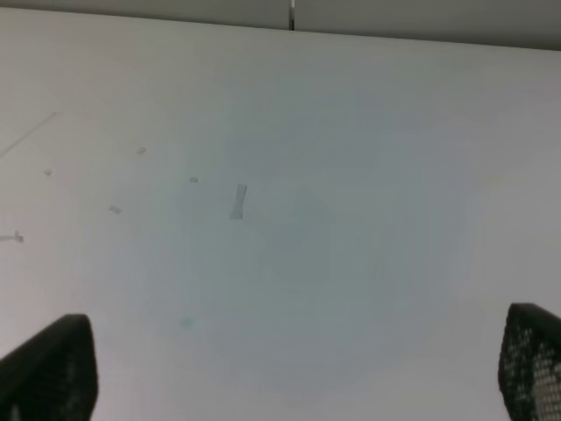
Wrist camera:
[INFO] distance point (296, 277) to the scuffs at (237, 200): 9.9 cm.
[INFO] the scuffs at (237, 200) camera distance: 48.8 cm.
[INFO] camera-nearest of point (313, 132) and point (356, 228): Point (356, 228).
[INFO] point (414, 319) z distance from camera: 41.1 cm.
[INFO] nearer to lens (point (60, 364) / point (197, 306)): Point (60, 364).
